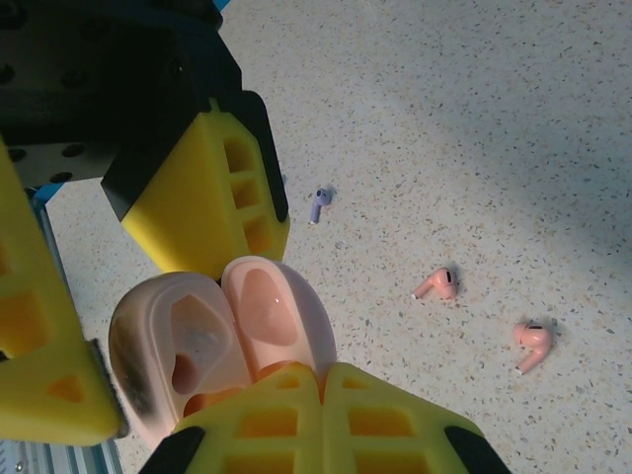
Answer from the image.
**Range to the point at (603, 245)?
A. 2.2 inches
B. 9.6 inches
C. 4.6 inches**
B

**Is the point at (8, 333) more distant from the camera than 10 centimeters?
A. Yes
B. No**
B

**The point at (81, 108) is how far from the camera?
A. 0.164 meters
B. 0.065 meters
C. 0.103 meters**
C

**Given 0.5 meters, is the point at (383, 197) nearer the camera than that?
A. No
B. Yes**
B

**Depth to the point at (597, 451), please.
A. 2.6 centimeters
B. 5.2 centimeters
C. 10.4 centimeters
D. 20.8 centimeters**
D

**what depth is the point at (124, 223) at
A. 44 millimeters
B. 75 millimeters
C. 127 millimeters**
C

